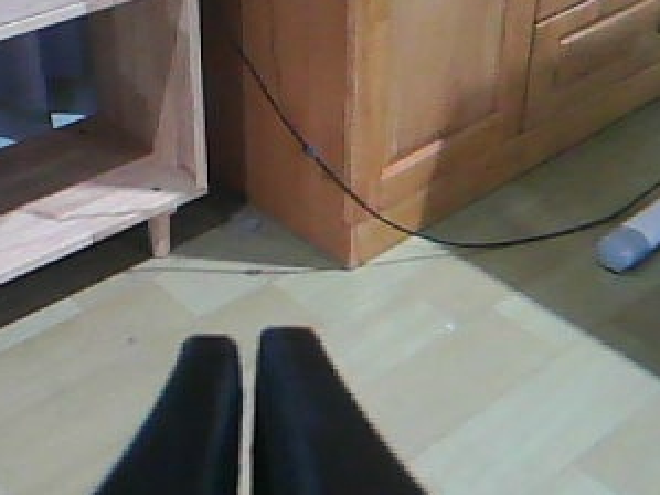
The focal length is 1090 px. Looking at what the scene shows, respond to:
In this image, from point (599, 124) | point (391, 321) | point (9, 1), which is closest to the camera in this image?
point (9, 1)

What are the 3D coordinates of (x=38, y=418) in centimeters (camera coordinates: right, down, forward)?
(-36.6, 21.5, 137.8)

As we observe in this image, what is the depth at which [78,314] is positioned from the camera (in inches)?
60.59

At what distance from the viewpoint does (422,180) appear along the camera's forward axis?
164.7 centimetres

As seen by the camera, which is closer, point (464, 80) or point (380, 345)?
point (380, 345)

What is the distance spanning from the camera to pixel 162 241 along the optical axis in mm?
1643

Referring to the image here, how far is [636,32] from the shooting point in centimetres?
188.8

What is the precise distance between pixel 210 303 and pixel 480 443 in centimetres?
43.4

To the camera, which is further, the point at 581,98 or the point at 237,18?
the point at 581,98

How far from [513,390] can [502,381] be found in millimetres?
22

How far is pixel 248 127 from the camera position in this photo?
5.504 ft

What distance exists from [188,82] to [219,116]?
207mm

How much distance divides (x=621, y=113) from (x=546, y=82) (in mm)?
287

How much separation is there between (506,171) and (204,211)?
1.628 feet

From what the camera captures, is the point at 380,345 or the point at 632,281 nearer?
the point at 380,345

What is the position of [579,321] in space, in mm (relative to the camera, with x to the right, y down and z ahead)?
(338, 98, 1540)

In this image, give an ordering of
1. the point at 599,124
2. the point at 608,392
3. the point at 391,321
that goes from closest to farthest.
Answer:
1. the point at 608,392
2. the point at 391,321
3. the point at 599,124

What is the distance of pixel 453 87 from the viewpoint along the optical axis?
5.232 ft

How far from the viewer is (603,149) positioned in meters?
1.925

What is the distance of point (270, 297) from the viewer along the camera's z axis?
1584 mm

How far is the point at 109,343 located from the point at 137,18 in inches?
18.35

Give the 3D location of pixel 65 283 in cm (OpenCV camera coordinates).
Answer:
(-38.9, 5.5, 159.3)

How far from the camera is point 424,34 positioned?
1.492 metres
